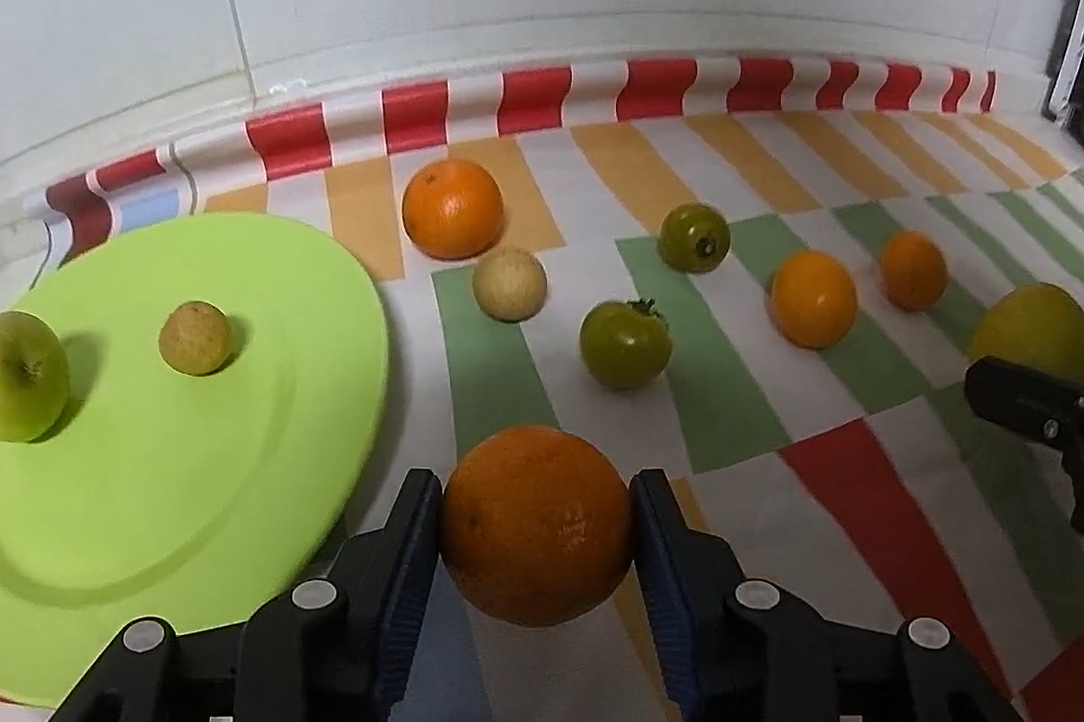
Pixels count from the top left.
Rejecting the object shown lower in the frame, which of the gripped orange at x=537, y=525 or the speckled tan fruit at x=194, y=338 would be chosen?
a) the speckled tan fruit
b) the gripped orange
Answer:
a
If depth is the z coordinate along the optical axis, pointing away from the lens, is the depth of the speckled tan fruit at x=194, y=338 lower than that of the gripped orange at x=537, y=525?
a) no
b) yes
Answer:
a
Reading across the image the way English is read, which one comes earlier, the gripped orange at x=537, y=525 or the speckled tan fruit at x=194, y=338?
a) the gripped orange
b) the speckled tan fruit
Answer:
b
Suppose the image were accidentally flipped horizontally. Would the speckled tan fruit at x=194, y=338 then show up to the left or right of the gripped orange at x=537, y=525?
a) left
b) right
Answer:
b
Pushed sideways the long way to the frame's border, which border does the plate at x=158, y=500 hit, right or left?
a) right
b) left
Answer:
a
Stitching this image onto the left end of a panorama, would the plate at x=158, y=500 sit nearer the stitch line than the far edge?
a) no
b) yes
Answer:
a
